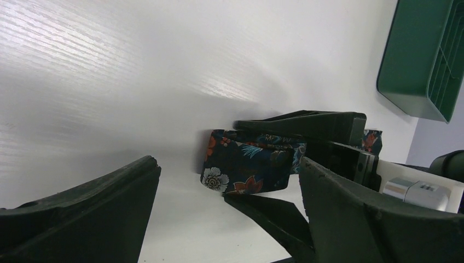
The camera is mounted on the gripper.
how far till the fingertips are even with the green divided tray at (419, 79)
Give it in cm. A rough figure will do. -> 25 centimetres
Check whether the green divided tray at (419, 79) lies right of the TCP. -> Yes
